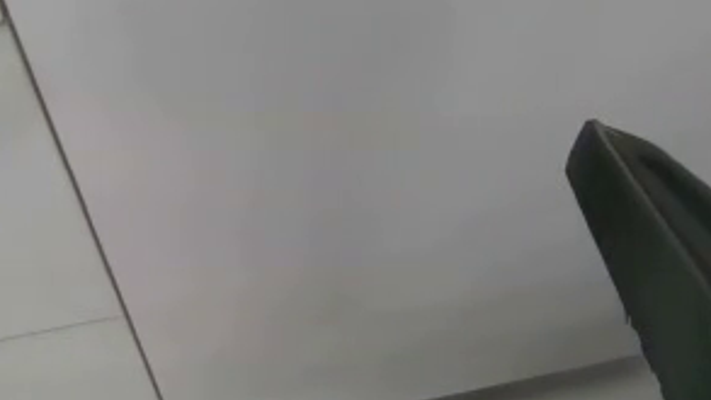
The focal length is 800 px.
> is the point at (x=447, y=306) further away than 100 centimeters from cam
no
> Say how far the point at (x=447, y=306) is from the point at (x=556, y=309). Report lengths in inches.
3.9 inches
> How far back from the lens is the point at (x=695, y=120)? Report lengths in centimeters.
46.0 centimeters
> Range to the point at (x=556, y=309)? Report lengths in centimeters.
60.5 centimeters
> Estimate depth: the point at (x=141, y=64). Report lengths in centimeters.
30.7 centimeters
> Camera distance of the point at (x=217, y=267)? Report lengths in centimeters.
43.7 centimeters
